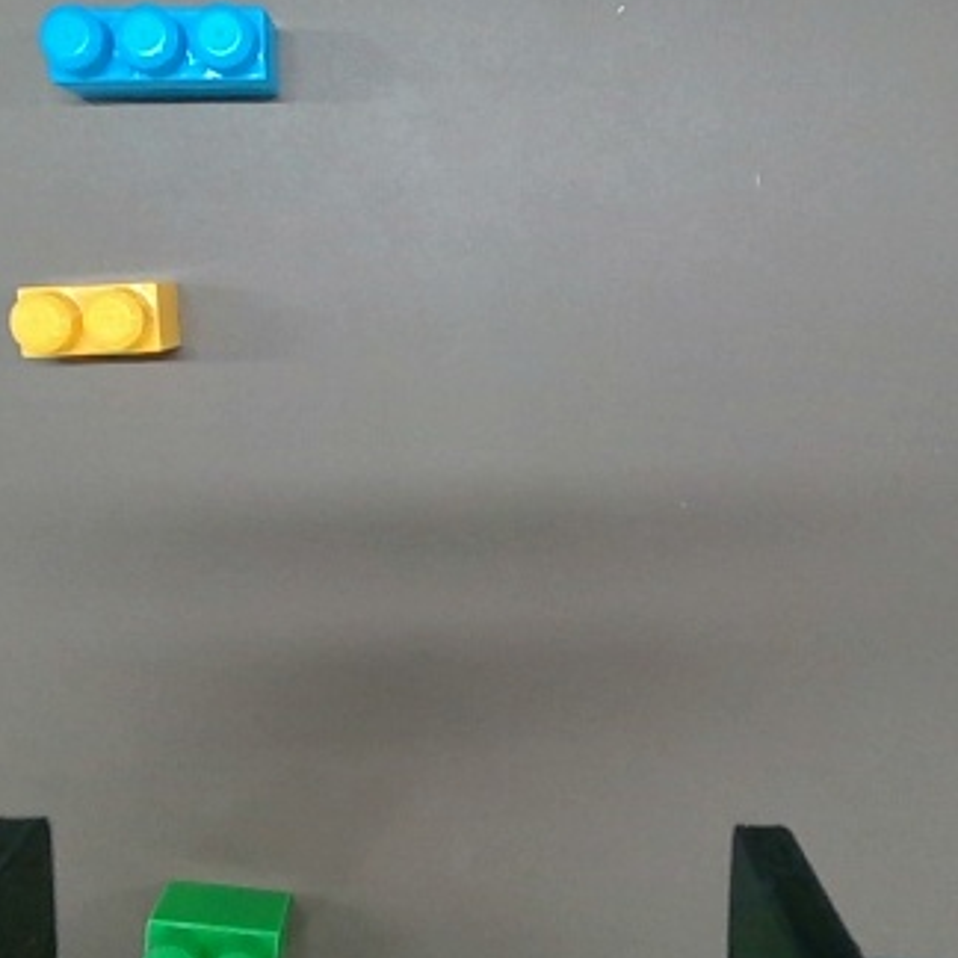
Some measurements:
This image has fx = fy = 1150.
**Would the NumPy slice img[:, img.shape[1] // 2:] include the green brick at 220,944?**
no

**Quick one, camera's view: which side of the green brick at 220,944 is closer to the gripper, right or left?**
right

